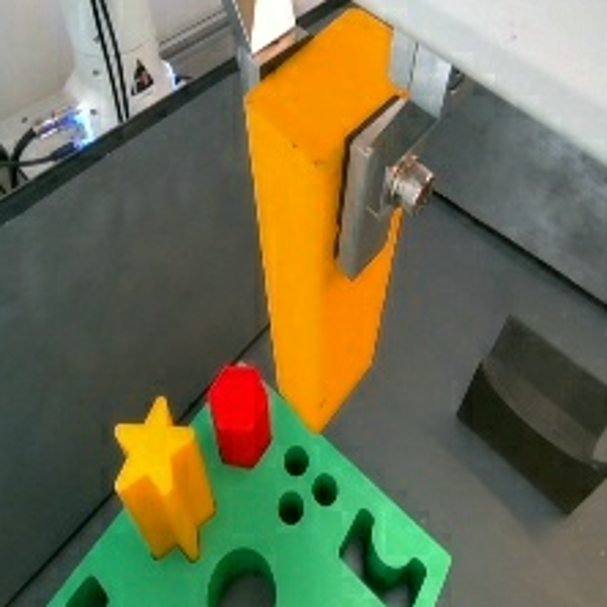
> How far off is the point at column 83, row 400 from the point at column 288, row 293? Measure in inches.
12.1 inches
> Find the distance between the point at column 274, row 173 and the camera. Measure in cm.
12.9 centimeters
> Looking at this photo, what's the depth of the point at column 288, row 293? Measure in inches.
6.6 inches
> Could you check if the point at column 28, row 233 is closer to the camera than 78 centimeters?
yes
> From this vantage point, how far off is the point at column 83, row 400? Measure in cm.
39.2 centimeters
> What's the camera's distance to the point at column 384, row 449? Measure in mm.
443 millimeters
